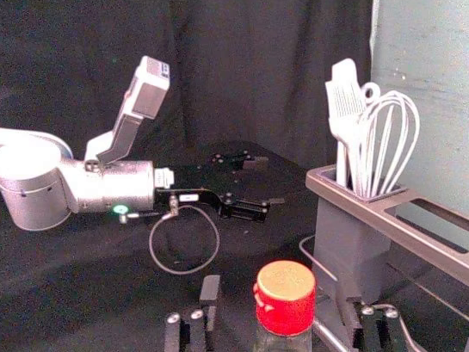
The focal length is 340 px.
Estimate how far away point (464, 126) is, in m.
0.735
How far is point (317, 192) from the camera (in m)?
0.305
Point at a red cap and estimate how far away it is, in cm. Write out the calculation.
Pixel: (284, 289)
Edges: (282, 335), (285, 261)
Size in the image = sqrt((285 - 282)^2 + (335 - 261)^2) = 74 px
Actual size: about 3.5 cm
Depth = focal length * actual size / size in the image = 340 * 3.5 / 74 = 16.1 cm
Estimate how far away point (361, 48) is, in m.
0.855
